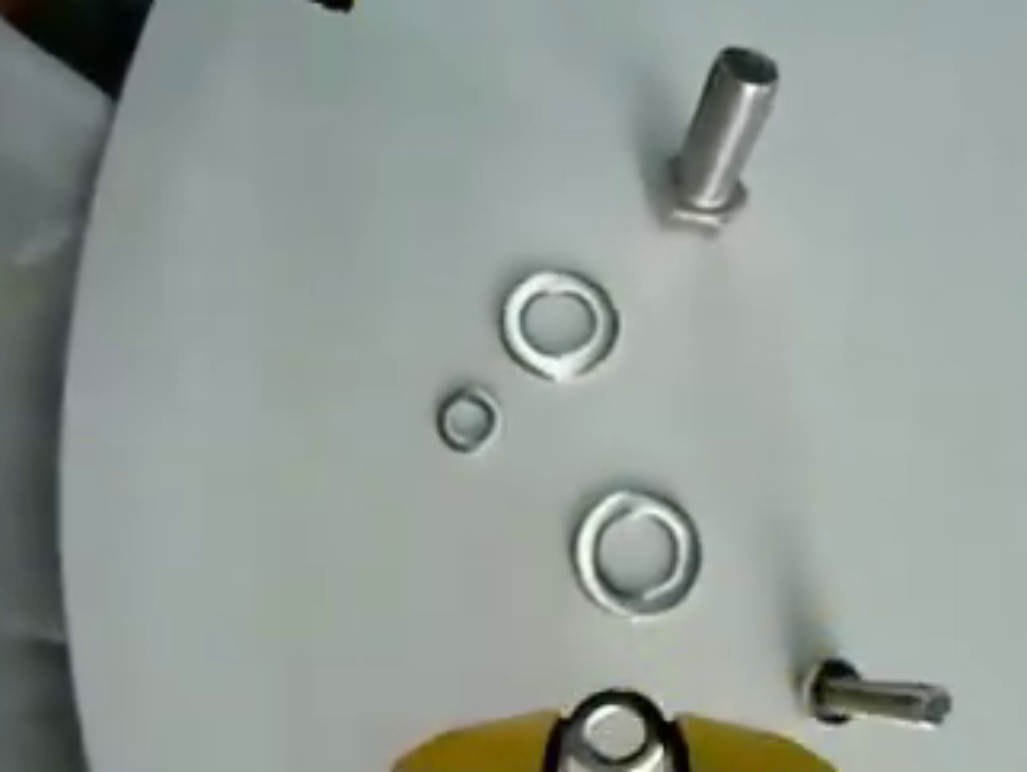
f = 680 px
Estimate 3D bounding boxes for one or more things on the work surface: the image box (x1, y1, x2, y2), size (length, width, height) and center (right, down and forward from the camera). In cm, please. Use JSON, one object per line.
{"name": "silver metal bolt", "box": [801, 657, 954, 727], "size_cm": [1.5, 1.1, 5.9], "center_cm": [8.2, 7.3, 13.3]}
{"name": "silver metal bolt", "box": [667, 48, 778, 233], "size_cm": [2.3, 2.1, 6.5], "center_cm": [5.8, -6.8, 18.5]}

